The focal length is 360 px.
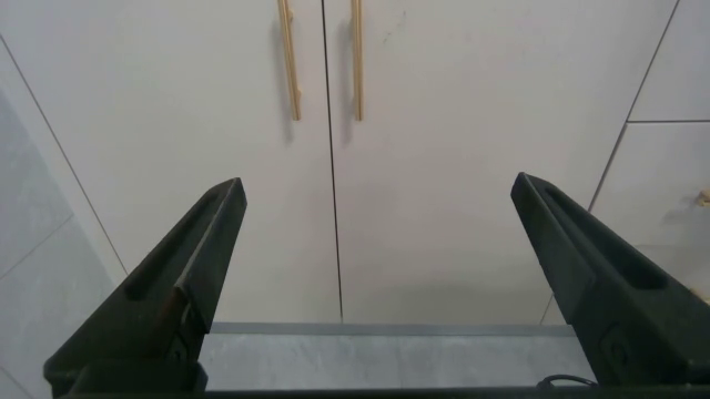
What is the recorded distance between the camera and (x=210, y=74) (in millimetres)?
454

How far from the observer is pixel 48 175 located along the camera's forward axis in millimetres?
535

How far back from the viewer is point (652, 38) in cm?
41.8

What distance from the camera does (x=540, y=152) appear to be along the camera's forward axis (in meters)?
0.509

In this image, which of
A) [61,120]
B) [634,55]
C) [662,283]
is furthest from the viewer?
[61,120]

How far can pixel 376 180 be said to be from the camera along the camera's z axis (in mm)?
539

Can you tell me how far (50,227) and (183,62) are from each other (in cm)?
34.7

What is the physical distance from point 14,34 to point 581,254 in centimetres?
62.6

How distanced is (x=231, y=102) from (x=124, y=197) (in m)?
0.251

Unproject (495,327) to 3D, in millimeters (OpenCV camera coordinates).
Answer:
(305, 257, 760)

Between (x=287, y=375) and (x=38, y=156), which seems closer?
(x=38, y=156)

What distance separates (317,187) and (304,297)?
0.250 metres

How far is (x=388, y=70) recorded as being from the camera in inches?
17.72

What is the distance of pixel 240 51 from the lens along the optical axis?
438 mm

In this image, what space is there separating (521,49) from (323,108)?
0.258 metres

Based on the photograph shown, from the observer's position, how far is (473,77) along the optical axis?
453 mm

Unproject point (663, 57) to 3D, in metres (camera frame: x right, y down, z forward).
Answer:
(0.383, -0.186, 0.428)

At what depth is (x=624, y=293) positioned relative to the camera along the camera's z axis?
7.8cm

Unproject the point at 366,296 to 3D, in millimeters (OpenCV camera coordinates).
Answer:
(26, 171, 685)

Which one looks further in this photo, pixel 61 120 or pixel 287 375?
pixel 287 375

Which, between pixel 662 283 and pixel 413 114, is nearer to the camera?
pixel 662 283

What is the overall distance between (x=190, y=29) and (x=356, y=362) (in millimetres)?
668

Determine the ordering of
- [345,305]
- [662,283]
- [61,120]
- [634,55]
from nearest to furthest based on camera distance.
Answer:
[662,283]
[634,55]
[61,120]
[345,305]
